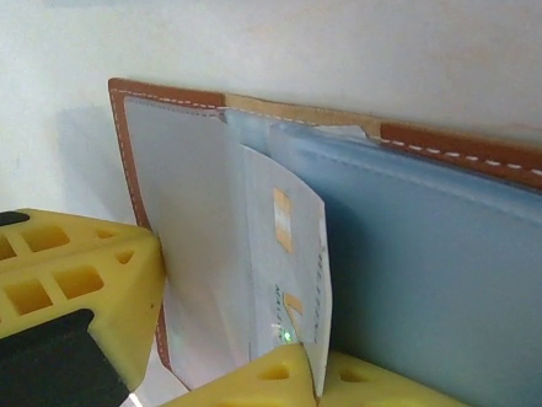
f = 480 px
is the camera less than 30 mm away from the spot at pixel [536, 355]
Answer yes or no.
No
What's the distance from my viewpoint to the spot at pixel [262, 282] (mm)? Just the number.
112
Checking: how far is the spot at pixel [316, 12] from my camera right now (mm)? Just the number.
81
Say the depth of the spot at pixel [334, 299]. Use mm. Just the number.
91
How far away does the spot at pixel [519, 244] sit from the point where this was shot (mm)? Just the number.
59
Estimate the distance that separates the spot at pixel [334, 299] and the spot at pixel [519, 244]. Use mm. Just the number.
39
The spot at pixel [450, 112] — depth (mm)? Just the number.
67
